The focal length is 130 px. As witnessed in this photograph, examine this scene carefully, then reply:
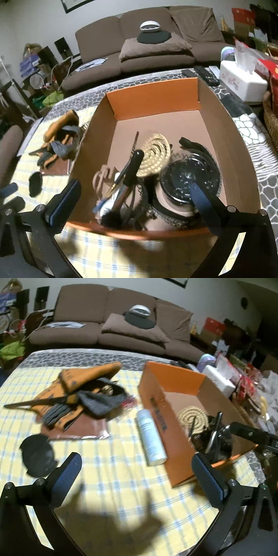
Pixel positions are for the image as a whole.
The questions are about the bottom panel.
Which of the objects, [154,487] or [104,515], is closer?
[104,515]

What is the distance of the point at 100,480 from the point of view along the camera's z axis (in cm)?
18.7

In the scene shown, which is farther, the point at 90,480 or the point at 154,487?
the point at 154,487

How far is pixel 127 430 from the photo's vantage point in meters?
0.275

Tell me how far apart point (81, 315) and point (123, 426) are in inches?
58.45

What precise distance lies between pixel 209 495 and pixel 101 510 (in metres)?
0.159

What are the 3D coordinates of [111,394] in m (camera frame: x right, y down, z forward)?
(-0.065, -0.053, 0.301)

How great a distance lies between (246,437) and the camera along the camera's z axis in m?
0.136

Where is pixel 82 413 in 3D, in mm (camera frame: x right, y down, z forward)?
(-115, -7, 254)

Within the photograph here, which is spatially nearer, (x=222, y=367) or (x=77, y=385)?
(x=77, y=385)

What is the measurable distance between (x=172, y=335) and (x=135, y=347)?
76.2 cm

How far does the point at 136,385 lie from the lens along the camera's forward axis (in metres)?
0.404

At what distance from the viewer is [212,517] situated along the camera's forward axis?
0.569 feet

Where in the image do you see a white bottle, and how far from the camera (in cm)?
[151, 438], 24.2 cm

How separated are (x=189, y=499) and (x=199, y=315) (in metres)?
2.437

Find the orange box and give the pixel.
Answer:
(154, 397)

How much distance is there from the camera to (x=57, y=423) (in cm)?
21.0

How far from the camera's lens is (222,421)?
0.354 metres

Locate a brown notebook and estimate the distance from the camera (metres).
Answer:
(79, 427), 0.234 metres

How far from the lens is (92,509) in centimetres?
15.1
